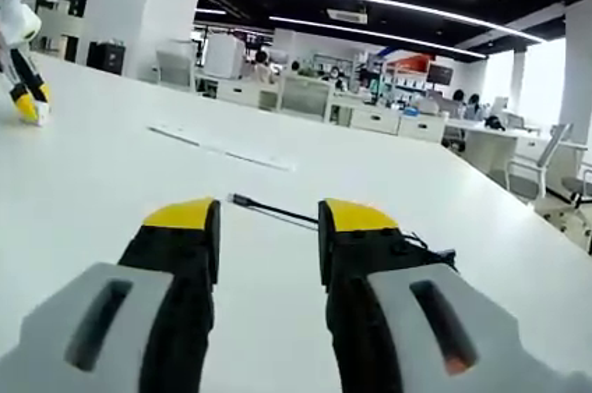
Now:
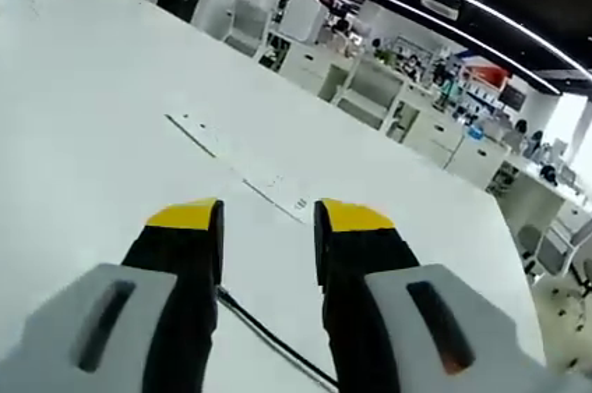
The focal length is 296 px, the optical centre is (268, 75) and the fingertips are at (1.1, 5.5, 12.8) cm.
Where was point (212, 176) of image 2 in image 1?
[200, 164]
